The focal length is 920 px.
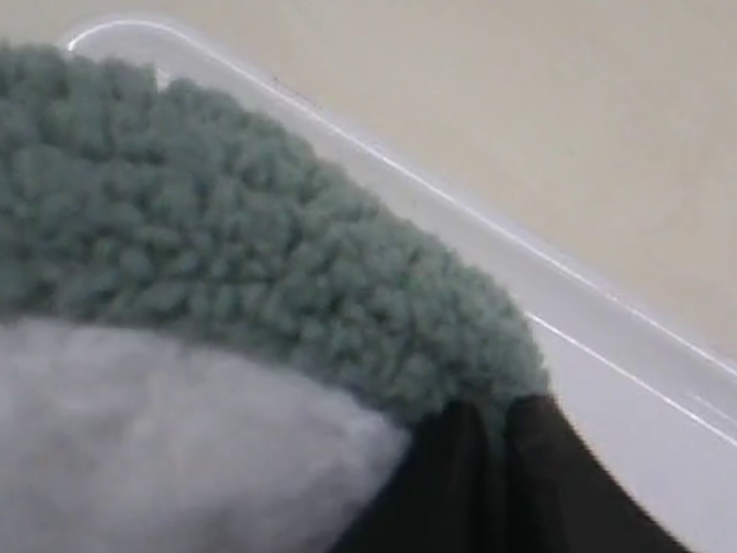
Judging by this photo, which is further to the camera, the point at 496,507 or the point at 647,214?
the point at 647,214

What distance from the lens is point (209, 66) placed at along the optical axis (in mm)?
285

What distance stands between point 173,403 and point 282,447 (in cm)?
1.4

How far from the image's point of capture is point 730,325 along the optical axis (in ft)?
0.854

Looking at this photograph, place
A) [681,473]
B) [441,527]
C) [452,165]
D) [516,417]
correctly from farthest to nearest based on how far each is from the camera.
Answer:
[452,165] → [681,473] → [516,417] → [441,527]

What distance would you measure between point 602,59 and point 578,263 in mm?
67

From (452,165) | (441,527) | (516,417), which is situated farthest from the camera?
(452,165)

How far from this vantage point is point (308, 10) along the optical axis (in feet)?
0.947

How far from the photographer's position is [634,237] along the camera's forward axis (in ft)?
0.876

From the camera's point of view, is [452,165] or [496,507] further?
[452,165]

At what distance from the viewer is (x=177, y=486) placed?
0.115 metres

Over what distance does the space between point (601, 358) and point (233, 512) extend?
166mm

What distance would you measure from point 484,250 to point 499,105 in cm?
4.6

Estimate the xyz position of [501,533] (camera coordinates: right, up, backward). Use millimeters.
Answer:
(17, -32, -116)

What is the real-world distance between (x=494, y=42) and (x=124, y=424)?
0.666 feet

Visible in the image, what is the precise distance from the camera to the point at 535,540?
0.086m

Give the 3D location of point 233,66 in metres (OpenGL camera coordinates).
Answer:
(-0.041, 0.064, -0.284)

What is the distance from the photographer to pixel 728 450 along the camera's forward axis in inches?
9.93

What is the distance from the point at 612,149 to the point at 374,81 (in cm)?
7.5

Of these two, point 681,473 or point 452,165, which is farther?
point 452,165

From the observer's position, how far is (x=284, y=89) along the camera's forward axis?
282 millimetres

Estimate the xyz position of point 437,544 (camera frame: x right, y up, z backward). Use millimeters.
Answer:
(6, -23, -81)

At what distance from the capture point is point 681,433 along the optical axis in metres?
0.254
